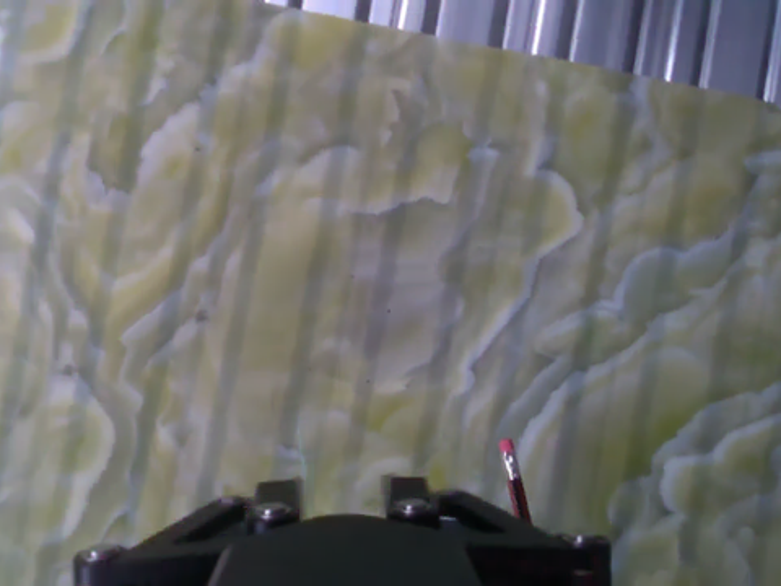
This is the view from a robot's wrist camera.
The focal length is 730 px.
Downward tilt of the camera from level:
87°
